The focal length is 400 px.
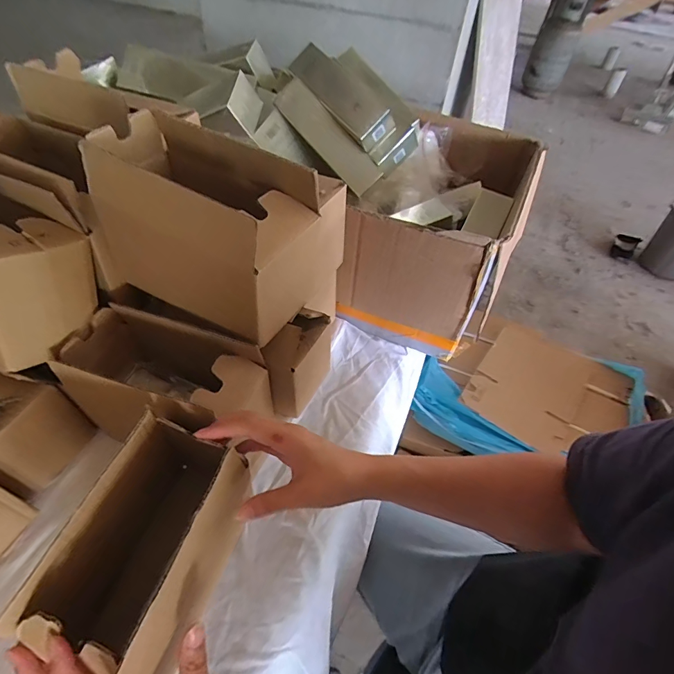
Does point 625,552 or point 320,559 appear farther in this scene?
point 320,559

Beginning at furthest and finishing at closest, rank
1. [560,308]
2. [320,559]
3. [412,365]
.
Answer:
[560,308] > [412,365] > [320,559]

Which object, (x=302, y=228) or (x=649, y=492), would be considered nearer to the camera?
(x=649, y=492)

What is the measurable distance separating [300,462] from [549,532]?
227mm

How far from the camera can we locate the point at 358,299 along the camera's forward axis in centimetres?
58.7

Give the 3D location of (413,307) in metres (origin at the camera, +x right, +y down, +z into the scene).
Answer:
(0.107, -0.041, 0.559)

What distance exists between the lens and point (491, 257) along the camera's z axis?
46.4 centimetres

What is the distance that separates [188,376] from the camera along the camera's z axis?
0.503 metres

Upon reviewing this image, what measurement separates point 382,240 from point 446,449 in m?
0.709

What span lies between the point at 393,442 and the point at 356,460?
22.6cm

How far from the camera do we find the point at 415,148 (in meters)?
0.631

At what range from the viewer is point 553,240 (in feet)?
6.575

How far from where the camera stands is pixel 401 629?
1.663 feet

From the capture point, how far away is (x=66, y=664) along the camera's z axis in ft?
0.808

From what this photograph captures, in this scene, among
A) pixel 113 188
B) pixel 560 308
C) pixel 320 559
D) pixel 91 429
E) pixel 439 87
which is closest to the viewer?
pixel 113 188

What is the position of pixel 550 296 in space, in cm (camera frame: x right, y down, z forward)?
(93.3, -17.7, 175.2)

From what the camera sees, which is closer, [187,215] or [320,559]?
[187,215]

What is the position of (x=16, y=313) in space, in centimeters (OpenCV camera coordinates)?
(-27.5, -2.0, 34.5)

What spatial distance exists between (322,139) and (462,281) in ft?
1.049

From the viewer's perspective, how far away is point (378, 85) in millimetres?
674

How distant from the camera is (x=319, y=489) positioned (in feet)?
1.119

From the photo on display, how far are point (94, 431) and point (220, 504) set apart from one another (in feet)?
0.835

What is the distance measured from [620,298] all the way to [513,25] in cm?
123.3
